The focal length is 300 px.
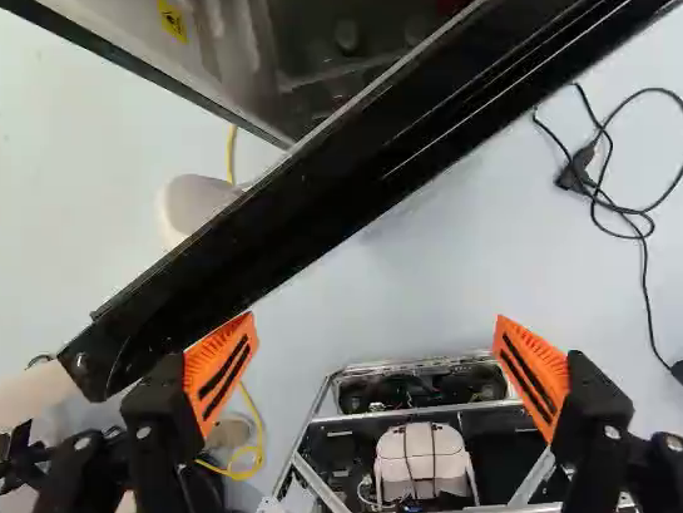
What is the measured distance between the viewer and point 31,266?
46.86 inches

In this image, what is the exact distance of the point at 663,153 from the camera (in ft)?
2.386

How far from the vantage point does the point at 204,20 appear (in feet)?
1.088

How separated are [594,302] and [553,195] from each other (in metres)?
0.352

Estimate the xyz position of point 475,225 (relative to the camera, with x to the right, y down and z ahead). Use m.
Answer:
(0.403, -0.094, 0.860)

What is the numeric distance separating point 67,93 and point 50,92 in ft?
0.222

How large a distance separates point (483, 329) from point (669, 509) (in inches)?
35.60

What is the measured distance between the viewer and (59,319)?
1.197 m

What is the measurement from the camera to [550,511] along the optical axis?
360mm

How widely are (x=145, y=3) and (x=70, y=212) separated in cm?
117.0

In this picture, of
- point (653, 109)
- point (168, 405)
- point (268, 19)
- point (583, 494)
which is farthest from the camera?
point (653, 109)

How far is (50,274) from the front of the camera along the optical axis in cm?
117.8

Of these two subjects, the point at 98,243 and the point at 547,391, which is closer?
the point at 547,391

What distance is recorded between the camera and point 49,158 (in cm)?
111.8

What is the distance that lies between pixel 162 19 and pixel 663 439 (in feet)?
1.358

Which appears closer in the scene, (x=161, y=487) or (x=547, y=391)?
(x=161, y=487)

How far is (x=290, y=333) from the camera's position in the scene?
1.026 m

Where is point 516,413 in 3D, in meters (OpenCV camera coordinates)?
(0.364, 0.326, 0.577)

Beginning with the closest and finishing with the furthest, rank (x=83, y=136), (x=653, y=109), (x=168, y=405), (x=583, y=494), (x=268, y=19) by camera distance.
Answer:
(x=583, y=494) < (x=168, y=405) < (x=268, y=19) < (x=653, y=109) < (x=83, y=136)

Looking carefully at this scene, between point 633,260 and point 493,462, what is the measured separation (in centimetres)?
72.7

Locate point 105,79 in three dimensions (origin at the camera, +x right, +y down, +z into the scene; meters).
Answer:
(-0.756, -0.571, 1.039)

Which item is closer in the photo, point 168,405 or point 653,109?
point 168,405

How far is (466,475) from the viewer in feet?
1.665
